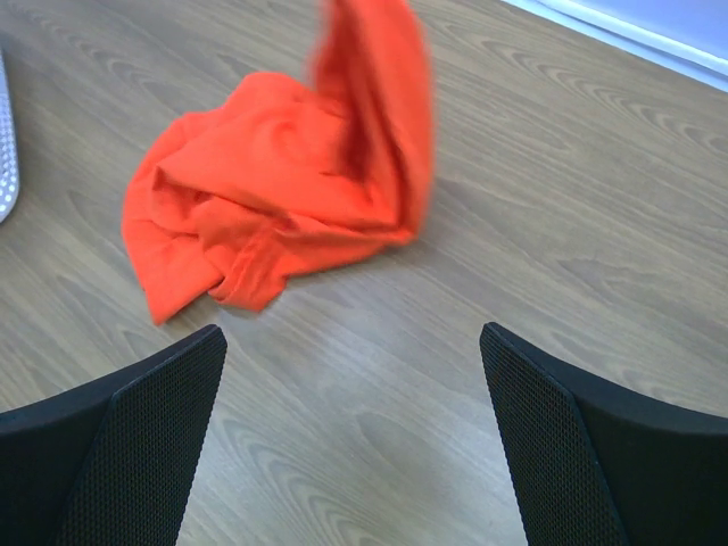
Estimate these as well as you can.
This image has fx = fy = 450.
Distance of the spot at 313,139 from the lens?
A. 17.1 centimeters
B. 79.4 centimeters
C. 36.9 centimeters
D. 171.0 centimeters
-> C.
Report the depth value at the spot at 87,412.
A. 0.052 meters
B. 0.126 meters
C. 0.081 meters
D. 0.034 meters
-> C.
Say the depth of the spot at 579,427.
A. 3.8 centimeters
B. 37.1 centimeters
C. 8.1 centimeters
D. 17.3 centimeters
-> C.
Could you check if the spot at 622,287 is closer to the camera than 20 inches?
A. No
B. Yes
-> B.
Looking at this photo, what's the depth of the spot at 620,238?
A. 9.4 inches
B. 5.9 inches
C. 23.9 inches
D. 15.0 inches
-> D.
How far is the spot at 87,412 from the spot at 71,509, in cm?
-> 1.6 centimeters
